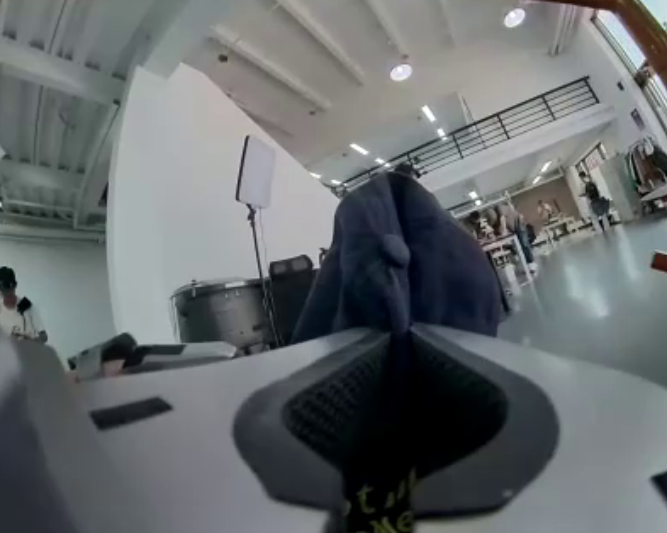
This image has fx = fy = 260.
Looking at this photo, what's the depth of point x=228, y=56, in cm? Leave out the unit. 437.3
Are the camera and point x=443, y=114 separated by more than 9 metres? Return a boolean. false
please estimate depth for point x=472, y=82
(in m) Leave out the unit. 4.348
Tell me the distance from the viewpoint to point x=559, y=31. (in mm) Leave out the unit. 2390
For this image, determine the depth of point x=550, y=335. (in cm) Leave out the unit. 158.8
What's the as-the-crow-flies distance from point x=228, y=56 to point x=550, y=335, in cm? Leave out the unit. 703.6
